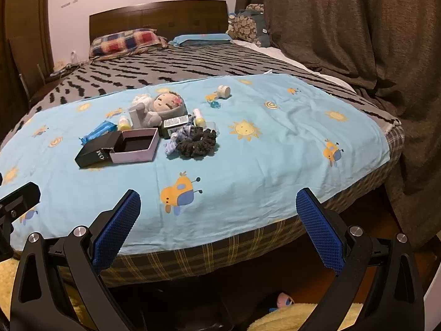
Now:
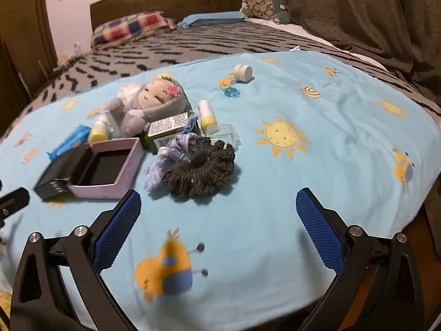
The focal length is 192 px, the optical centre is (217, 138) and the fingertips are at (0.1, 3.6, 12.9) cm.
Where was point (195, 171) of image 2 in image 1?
[195, 142]
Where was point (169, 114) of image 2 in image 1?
[175, 116]
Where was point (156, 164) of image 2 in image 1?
[171, 141]
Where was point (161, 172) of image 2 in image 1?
[176, 143]
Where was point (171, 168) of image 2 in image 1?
[181, 141]
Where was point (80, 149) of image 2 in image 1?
[114, 133]
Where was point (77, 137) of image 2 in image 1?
[105, 128]
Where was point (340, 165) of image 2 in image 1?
[280, 145]
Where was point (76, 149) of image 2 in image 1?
[109, 134]
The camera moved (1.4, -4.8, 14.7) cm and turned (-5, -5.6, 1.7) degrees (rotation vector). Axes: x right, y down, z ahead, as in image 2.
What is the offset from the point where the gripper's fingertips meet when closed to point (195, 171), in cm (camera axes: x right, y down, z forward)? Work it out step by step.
Match in image 1: (195, 142)
Lens distortion: small
Corrected for the turn = (195, 142) rotated by (5, 5.6, -1.7) degrees = (214, 126)
Disparity in y = 126 - 171 = -45 px
Pixels from centre = 126 - 138 = -12 px
Depth = (focal length * move down - pixels from centre * move ahead) / disparity = (192 * (-4.8) - (-12) * 14.7) / (-45) = (-921.6 - (-176.4)) / (-45) = -745.2 / (-45) = 16.6 cm
Right of the camera = (x - centre x) * depth / focal length = (195 - 217) * 16.6 / 192 = -1.9 cm
Down from the camera = (y - centre y) * depth / focal length = (171 - 138) * 16.6 / 192 = 2.9 cm
Offset = (right, down, depth) - fingertips = (-1.9, 2.9, 16.6) - (0.1, 3.6, 12.9) = (-2.0, -0.7, 3.7) cm
If I closed now, would that point be between the fingertips? no
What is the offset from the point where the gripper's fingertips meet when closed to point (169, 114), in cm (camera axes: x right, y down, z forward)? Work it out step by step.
Match in image 1: (175, 116)
Lens distortion: small
Corrected for the turn = (175, 116) rotated by (5, 5.6, -1.7) degrees = (193, 100)
Disparity in x = 193 - 169 = 24 px
Pixels from centre = 193 - 217 = -24 px
Depth = (focal length * move right - pixels from centre * move ahead) / disparity = (192 * 1.4 - (-24) * 14.7) / 24 = (268.8 - (-352.8)) / 24 = 621.6 / 24 = 25.9 cm
Right of the camera = (x - centre x) * depth / focal length = (169 - 217) * 25.9 / 192 = -6.5 cm
Down from the camera = (y - centre y) * depth / focal length = (114 - 138) * 25.9 / 192 = -3.2 cm
Offset = (right, down, depth) - fingertips = (-6.5, -3.2, 25.9) - (0.1, 3.6, 12.9) = (-6.6, -6.8, 13.0) cm
If I closed now, would that point be between the fingertips? no
